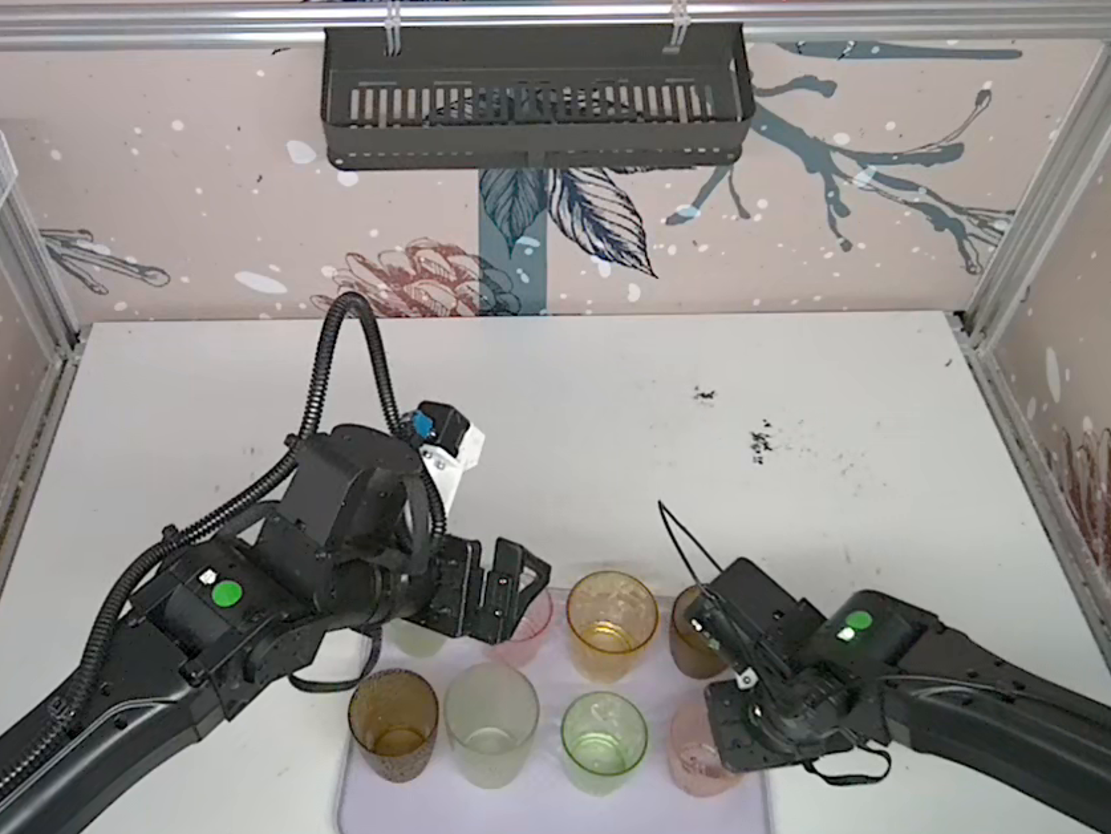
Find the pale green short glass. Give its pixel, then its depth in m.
(413, 639), 0.939 m
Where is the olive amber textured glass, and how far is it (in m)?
(394, 719), 0.854 m
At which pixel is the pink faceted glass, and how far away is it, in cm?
(540, 618), 88.0 cm
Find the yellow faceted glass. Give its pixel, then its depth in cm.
(607, 620), 94.1 cm
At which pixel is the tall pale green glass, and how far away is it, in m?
(490, 708), 0.816 m
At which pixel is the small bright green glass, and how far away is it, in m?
(604, 735), 0.874 m
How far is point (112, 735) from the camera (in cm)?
45.4
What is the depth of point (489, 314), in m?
1.251
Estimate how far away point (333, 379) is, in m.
0.547
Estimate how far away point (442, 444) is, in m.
0.635
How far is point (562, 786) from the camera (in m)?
0.862
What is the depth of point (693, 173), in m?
1.112
